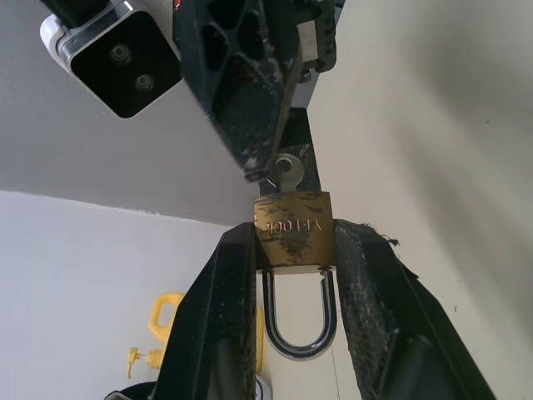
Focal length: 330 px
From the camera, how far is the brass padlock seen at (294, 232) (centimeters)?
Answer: 9.1 centimeters
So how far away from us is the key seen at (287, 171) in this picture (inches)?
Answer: 4.5 inches
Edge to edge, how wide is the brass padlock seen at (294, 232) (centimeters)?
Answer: 2.2 centimeters
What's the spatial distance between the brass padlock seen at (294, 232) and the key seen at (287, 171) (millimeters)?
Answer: 30 millimeters
